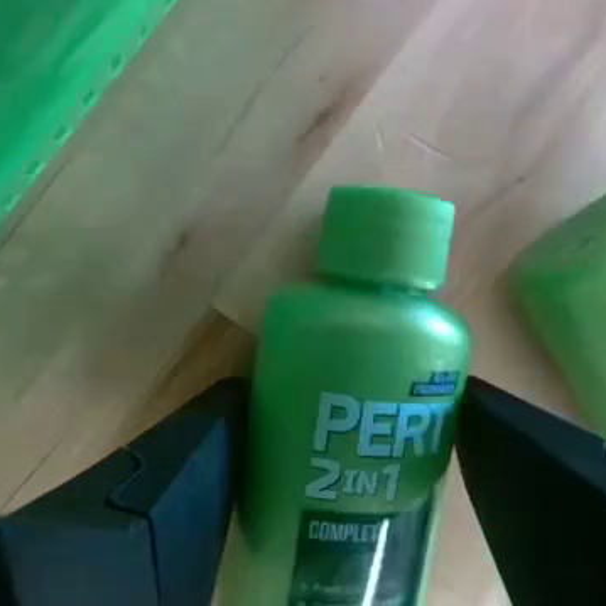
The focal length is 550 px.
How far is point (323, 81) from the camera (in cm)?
9.6
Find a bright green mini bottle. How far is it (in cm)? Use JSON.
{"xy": [368, 404], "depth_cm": 8.2}
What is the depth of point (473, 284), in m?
0.106
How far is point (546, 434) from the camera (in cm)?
7.8
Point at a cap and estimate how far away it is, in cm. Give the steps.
Pixel: (389, 235)
Endpoints: (321, 229), (450, 246)
Span in pixels = √((450 − 321)² + (246 − 229)²) = 130 px
Actual span ≈ 2.1 cm
Depth = focal length × actual span / span in pixels = 550 × 2.1 / 130 = 8.9 cm
